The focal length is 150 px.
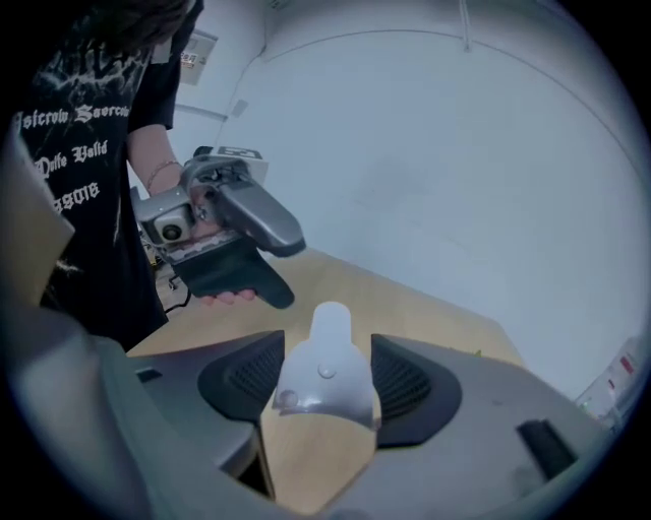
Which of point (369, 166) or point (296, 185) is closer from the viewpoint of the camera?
point (369, 166)

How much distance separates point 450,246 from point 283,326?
74.8 centimetres

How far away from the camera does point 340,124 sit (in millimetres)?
714

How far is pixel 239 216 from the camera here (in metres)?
0.11

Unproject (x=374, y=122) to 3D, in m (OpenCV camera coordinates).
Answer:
(0.257, -0.695, 0.624)

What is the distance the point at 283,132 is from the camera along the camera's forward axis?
910 mm

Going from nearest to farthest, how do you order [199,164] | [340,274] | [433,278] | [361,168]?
[199,164] → [340,274] → [433,278] → [361,168]

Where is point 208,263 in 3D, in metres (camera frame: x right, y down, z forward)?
(-0.120, 0.008, 0.135)

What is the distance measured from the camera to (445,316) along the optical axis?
0.42m

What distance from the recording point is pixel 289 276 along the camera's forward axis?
0.40 metres

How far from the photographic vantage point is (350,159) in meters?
0.74

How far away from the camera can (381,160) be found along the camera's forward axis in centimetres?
66.3

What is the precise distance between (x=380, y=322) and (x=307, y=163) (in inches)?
37.35

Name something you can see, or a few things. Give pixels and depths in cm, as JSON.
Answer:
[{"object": "white tape measure", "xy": [327, 349], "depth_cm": 8.8}]

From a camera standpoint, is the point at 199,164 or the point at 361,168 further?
the point at 361,168

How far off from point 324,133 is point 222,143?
1.08 meters

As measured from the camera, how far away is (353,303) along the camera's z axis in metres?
0.37

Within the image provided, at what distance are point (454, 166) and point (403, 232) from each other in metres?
0.39
